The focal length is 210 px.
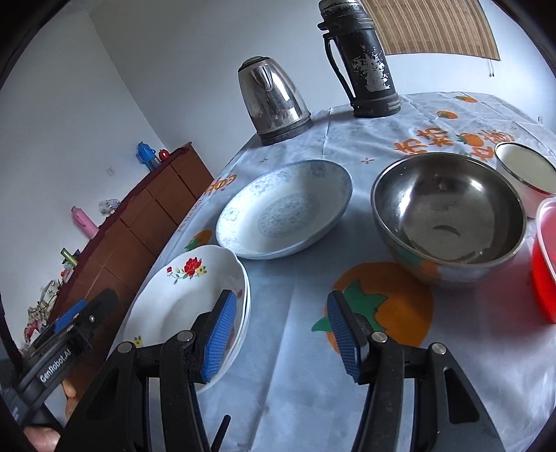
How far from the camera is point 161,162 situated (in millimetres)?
2008

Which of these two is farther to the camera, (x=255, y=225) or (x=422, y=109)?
(x=422, y=109)

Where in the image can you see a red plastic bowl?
(544, 260)

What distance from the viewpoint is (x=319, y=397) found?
0.116 metres

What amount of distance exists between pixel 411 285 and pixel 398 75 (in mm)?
1798

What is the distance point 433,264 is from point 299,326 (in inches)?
4.44

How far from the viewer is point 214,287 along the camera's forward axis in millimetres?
225

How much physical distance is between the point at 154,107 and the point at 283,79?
7.575 ft

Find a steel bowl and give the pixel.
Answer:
(448, 216)

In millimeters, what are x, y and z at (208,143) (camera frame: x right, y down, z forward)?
(-790, -1057, 2092)

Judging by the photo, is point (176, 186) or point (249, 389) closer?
point (249, 389)

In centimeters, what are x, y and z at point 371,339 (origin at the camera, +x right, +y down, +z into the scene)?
(3.5, 3.9, 7.1)

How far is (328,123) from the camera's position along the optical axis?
48.3 cm

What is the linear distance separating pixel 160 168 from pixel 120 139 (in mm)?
695

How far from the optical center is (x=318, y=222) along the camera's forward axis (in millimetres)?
240

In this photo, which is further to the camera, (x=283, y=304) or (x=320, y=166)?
(x=320, y=166)

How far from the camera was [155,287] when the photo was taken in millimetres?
231

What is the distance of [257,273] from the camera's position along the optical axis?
22.4cm

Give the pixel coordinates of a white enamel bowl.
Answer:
[526,170]

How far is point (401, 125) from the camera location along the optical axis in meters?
0.335
